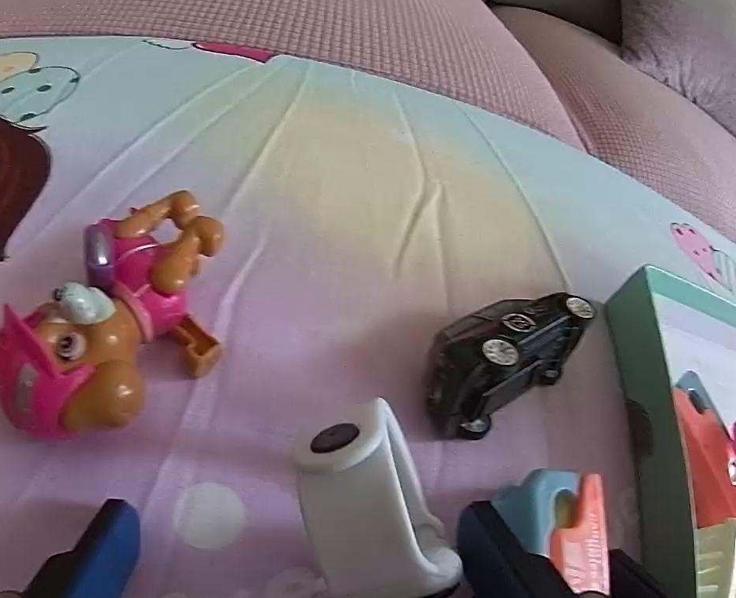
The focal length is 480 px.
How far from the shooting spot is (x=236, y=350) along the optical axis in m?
0.14

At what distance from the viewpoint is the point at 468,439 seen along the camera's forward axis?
0.15 m

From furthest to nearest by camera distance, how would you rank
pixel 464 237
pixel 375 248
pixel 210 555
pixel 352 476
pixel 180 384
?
pixel 464 237 → pixel 375 248 → pixel 180 384 → pixel 210 555 → pixel 352 476

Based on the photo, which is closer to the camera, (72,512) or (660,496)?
(72,512)

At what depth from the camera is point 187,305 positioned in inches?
5.58

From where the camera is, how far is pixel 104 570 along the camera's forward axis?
73 millimetres

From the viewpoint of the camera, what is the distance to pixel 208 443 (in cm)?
12.1

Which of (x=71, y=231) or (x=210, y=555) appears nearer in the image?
(x=210, y=555)

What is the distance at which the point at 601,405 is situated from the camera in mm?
174

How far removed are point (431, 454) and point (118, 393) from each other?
0.299 feet

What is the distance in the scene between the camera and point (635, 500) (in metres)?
0.15

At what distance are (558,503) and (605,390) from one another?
7.6 cm

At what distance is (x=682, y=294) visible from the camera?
197 millimetres

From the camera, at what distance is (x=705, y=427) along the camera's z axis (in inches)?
6.13

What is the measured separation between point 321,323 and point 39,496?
0.10 meters

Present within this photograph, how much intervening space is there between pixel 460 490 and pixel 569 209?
0.568 ft

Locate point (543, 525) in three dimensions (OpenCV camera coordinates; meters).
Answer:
(0.049, 0.058, 0.113)

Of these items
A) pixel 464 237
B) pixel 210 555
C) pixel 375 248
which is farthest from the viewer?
pixel 464 237

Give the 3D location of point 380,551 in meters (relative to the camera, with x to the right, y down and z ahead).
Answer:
(0.003, 0.047, 0.082)

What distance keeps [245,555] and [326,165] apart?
6.05 inches

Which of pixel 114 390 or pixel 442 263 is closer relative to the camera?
pixel 114 390

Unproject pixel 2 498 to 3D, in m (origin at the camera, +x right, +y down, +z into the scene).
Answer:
(-0.096, 0.050, 0.093)

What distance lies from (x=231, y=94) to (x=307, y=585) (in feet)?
0.70
